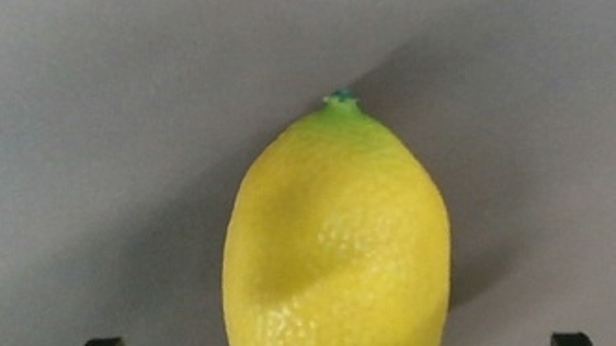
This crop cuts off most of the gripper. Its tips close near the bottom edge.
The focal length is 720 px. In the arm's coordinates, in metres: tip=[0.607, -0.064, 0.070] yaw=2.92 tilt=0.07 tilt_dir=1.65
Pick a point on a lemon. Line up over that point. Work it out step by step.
Lemon: at (335, 257)
Spot straight below the gripper: (340, 344)
Error right in the image ≈ -0.001 m
Error up in the image ≈ 0.020 m
Image right, in the arm's axes = (cos(yaw), sin(yaw)) = (cos(2.92), sin(2.92)) = (-0.976, 0.220)
Image up, in the arm's axes = (-sin(yaw), cos(yaw)) = (-0.220, -0.976)
Move = error right × image right + error up × image up = -0.001 × (-0.976, 0.220) + 0.020 × (-0.220, -0.976) = (-0.003, -0.020) m
Target = tip + move = (0.607, -0.064) + (-0.003, -0.020) = (0.604, -0.084) m
Length of the move = √((-0.003)² + (-0.020)²) = 0.02022 m
Lined up to begin with (within 0.02 m)? 0.02022 ≥ 0.02, so no
